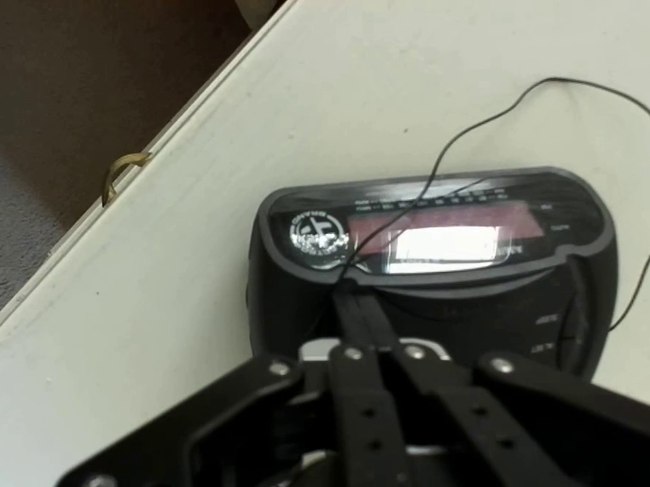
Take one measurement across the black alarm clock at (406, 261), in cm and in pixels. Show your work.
Physical size ≈ 13.5 cm
Endpoints: (250, 250), (617, 276)
Size in the image = √((617 − 250)² + (276 − 250)²) = 368 px
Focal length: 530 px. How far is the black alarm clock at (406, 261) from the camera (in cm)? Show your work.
Distance = focal length × physical size / size in the image = 530 × 13.5 / 368 = 19.4 cm
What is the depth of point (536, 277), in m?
0.183
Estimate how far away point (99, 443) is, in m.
0.223
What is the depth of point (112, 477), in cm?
8.8
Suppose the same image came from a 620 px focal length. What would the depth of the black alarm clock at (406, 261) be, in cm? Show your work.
Distance = focal length × physical size / size in the image = 620 × 13.5 / 368 = 22.7 cm
